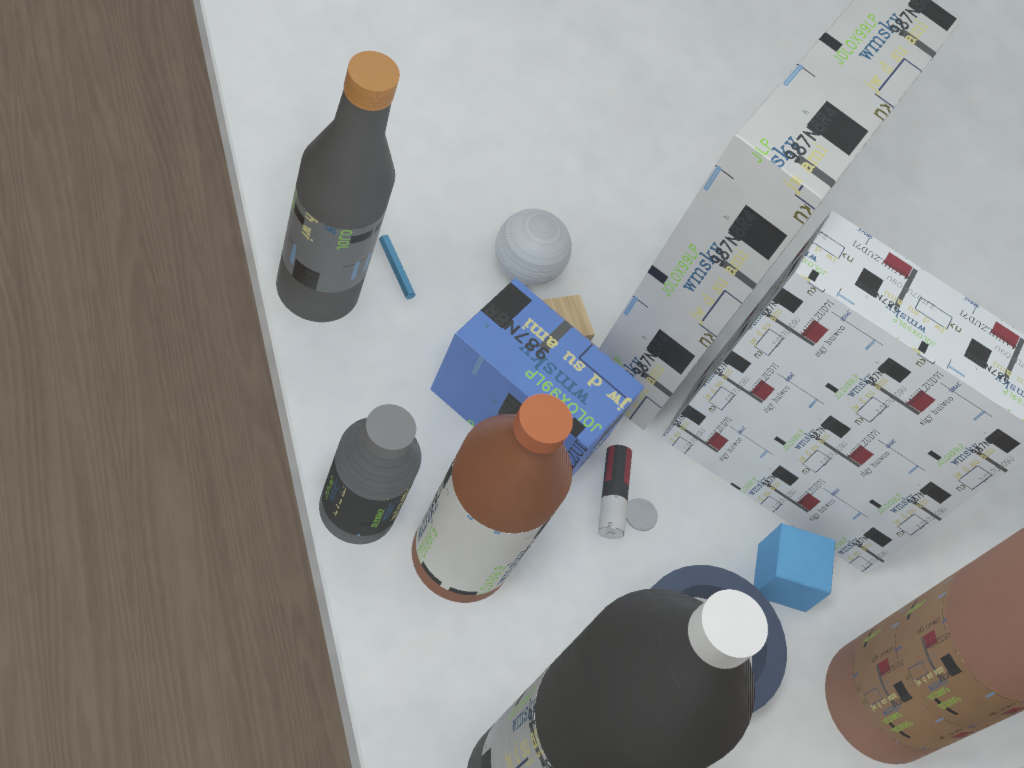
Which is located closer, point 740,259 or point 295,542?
point 740,259

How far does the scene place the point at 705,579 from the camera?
90.6 cm

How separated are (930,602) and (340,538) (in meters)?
0.37

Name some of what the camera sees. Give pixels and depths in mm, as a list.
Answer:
- ball [533,246]: 968 mm
- bottle [341,197]: 829 mm

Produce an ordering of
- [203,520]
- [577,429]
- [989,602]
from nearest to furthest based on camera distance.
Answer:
[989,602]
[577,429]
[203,520]

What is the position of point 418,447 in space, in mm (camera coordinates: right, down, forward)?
(-57, 39, 824)

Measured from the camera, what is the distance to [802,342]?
2.724ft

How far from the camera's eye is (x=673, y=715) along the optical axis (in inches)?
23.55

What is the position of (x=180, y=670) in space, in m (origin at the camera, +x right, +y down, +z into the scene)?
(-0.390, 0.337, 1.587)

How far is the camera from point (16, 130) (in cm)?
188.2

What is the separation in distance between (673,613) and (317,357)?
41.1 centimetres

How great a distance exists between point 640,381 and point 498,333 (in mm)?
116

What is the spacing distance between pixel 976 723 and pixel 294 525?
1.05 meters

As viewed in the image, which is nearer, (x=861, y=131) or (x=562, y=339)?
(x=861, y=131)

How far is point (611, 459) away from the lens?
942mm

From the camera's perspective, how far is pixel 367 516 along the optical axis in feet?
2.75

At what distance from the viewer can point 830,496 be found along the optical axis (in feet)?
3.04

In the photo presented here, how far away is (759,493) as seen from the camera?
0.96 metres
